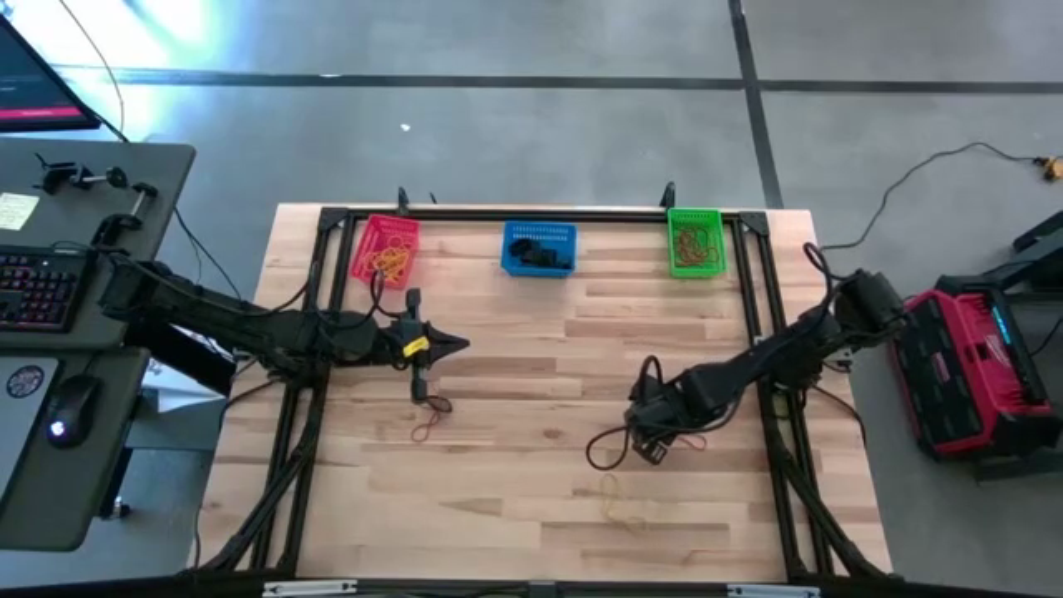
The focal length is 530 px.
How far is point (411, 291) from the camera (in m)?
0.848
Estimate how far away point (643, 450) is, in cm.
89.8
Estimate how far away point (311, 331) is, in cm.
78.7
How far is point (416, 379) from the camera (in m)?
0.809
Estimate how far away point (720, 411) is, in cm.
75.7
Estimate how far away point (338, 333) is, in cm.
72.6
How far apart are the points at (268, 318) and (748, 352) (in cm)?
68.6
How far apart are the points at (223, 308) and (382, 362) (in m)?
0.234
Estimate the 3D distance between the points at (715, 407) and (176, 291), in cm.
76.3
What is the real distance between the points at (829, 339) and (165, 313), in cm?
89.3
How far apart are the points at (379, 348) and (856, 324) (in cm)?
67.4
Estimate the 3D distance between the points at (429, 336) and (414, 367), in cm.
5.5
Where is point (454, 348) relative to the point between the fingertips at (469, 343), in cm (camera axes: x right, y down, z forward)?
-2.2, 0.6, -2.0
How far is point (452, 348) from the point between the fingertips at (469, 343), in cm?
3.3
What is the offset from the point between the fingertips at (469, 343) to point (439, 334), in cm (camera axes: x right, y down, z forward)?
-4.5, -1.5, -2.5
